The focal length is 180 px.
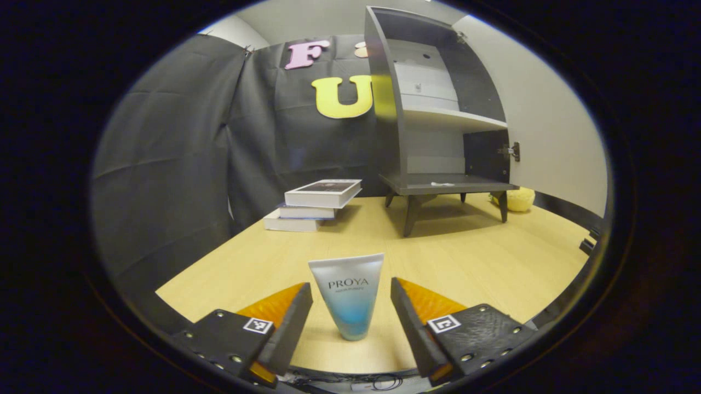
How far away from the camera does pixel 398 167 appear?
14.66 inches

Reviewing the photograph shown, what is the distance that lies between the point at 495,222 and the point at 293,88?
3.881 ft

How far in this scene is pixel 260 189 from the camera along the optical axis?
0.836 metres

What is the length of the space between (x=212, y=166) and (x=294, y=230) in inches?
23.96

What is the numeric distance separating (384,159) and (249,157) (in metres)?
0.711

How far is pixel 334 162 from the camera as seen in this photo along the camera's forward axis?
2.781 ft

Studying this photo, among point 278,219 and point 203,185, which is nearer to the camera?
point 278,219

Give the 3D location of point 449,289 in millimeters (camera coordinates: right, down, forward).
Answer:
(163, 168, 214)

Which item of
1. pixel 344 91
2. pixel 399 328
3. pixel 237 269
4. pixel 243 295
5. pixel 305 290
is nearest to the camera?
pixel 305 290

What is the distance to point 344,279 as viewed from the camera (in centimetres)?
11.8

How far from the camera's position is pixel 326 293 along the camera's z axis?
12.0 centimetres

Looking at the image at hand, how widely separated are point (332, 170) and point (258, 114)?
56.6 cm

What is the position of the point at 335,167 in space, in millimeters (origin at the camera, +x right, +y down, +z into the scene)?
(-70, -180, 853)

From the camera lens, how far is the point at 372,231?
1.552 feet

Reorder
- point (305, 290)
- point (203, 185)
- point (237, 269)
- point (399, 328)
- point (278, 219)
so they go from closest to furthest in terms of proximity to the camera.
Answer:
1. point (305, 290)
2. point (399, 328)
3. point (237, 269)
4. point (278, 219)
5. point (203, 185)

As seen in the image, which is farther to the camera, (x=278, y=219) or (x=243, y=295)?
(x=278, y=219)

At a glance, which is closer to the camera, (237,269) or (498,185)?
(237,269)

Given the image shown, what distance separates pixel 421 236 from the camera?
16.34 inches

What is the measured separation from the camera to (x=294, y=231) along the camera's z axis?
49.6 centimetres

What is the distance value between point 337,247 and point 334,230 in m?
0.101

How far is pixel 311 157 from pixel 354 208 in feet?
1.243

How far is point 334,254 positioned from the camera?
1.212 feet

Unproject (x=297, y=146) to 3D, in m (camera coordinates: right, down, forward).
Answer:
(-0.267, -0.302, 0.828)
